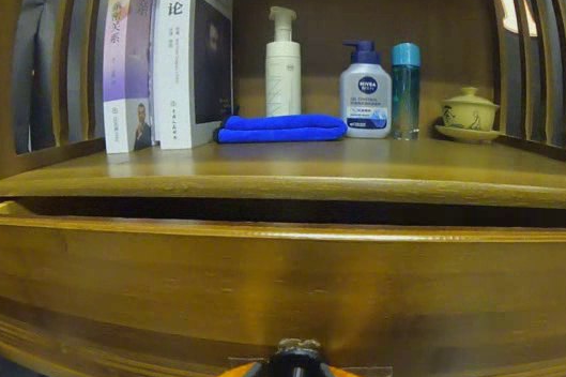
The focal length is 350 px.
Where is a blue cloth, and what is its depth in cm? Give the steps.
Position in the image: (303, 127)
Endpoints: (218, 129), (345, 127)
Size in the image = √((345 − 218)² + (129 − 127)²) = 127 px
Real size ≈ 13.3 cm
Distance = focal length × real size ÷ size in the image = 350 × 13.3 ÷ 127 = 36.7 cm
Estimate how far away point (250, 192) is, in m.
0.187
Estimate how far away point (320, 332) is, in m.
0.149
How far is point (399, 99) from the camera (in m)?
0.388
